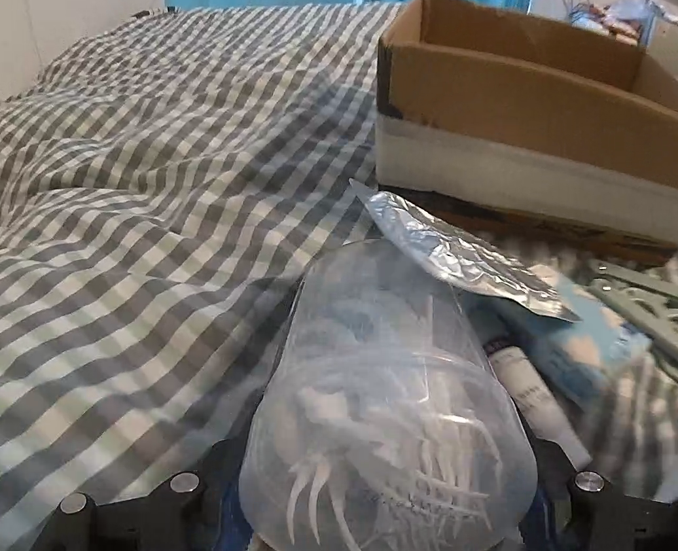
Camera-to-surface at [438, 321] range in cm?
The camera is separated from the surface at [438, 321] by 9.8 centimeters.
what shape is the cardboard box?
rectangular, like a tray
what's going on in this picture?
a gripper is holding a clear plastic container with white things inside over a checked cloth, with a cardboard box, a silver packet and a few other items nearby.
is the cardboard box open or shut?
the cardboard box is open at the top.
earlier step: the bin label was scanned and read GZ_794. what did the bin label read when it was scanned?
GZ_794
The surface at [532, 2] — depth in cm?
From where the picture was taken, the surface at [532, 2] is about 155.9 centimeters away.
